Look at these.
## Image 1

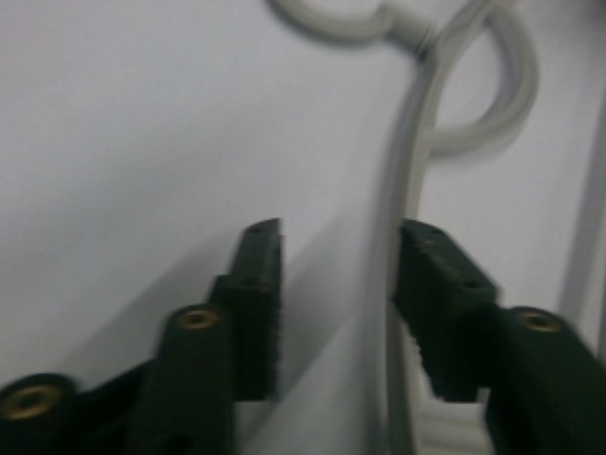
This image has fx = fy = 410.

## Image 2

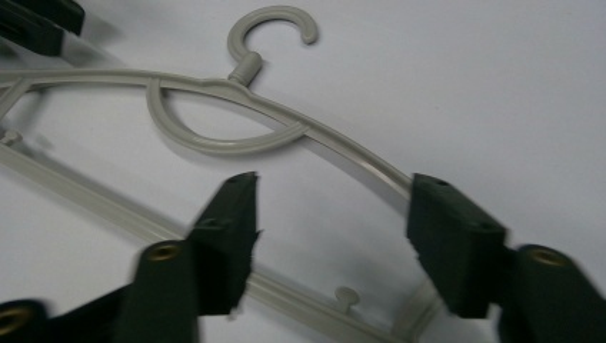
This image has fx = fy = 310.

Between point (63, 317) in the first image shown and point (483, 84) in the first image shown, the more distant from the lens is point (483, 84) in the first image shown.
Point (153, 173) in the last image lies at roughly 18.9 cm from the camera.
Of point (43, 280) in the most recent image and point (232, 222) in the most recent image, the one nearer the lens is point (232, 222) in the most recent image.
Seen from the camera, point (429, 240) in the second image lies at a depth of 8.6 cm.
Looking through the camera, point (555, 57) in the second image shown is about 18.5 cm away.
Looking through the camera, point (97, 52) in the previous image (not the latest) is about 15.3 cm away.
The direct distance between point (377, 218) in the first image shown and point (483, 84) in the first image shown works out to 9.7 cm.
